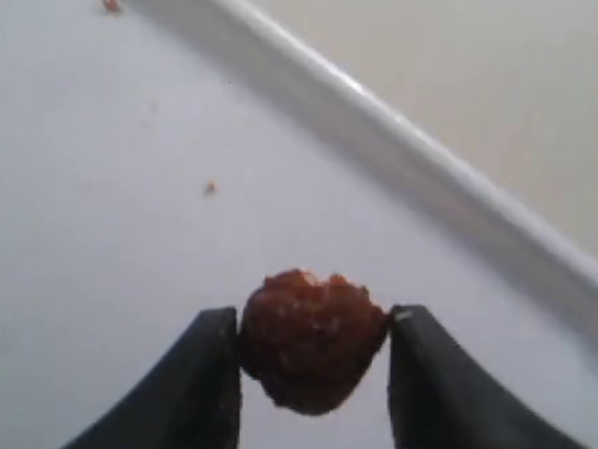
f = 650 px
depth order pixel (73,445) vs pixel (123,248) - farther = pixel (123,248)
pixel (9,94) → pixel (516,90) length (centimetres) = 15.8
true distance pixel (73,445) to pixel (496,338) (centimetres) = 16.2
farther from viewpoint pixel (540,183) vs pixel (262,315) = pixel (540,183)
